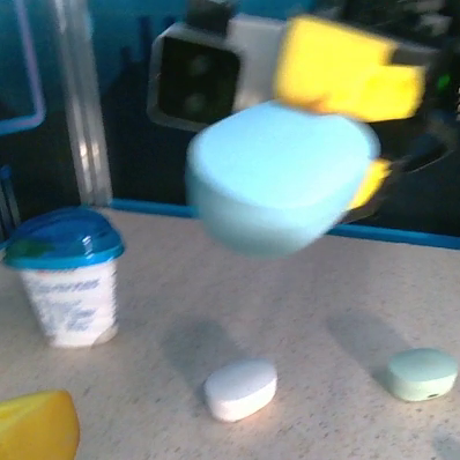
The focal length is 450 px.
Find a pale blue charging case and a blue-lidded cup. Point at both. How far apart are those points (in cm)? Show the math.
Pale blue charging case: pixel (275, 172), depth ≈ 11.4 cm
Blue-lidded cup: pixel (62, 251), depth ≈ 37.4 cm
Gap in the image plane ≈ 17.9 cm
Depth gap = 37.4 - 11.4 = 26.0 cm
Straight-line distance = sqrt(gap in the image plane^2 + depth gap^2) = sqrt(17.9^2 + 26.0^2) = 31.6 cm
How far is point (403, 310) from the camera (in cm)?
49.1
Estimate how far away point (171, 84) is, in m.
0.213
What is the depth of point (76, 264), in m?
0.370
